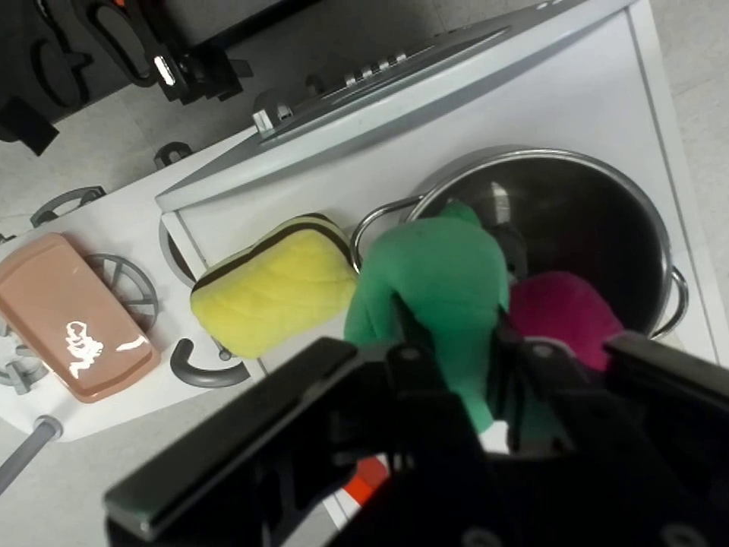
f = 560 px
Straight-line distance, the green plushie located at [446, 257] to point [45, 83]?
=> around 37.3 cm
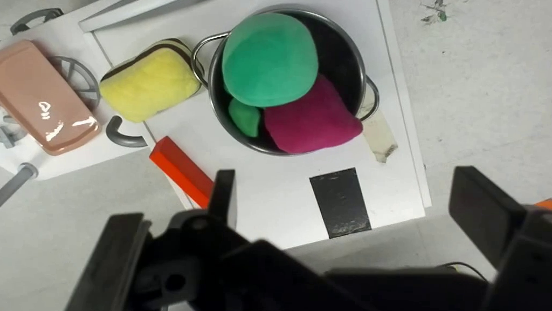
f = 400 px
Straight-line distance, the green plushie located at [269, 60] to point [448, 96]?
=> around 109.2 cm
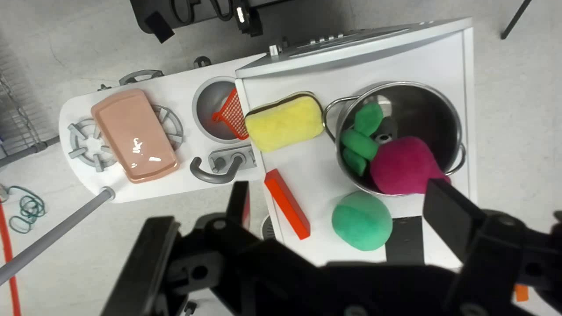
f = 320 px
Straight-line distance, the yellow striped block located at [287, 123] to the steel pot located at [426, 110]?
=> around 14.2 cm
